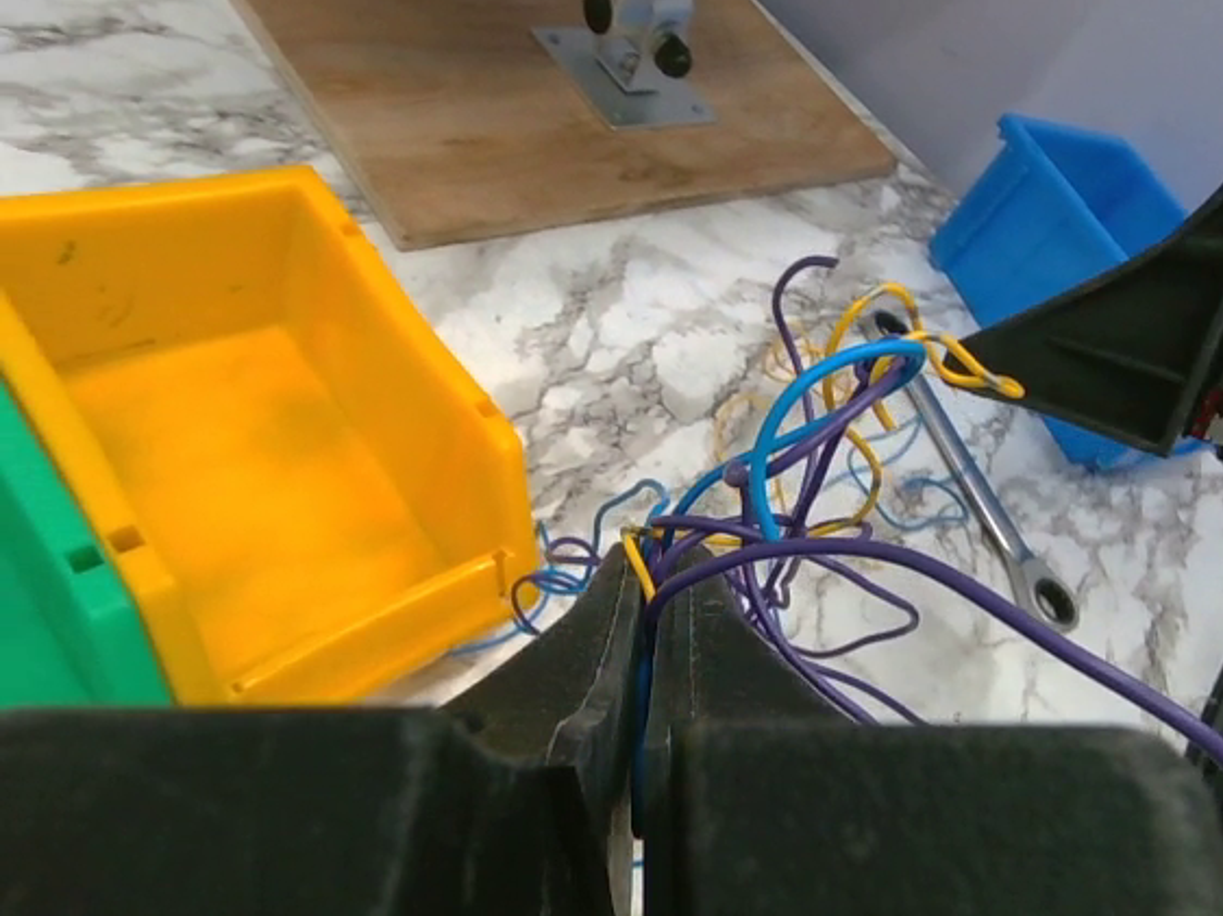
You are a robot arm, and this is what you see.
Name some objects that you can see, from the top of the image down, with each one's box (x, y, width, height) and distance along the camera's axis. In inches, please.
blue plastic bin: [929, 113, 257, 357]; 22.0 in
yellow plastic bin: [0, 168, 538, 535]; 12.8 in
metal wrench: [860, 311, 217, 322]; 18.7 in
green plastic bin: [0, 385, 170, 322]; 9.3 in

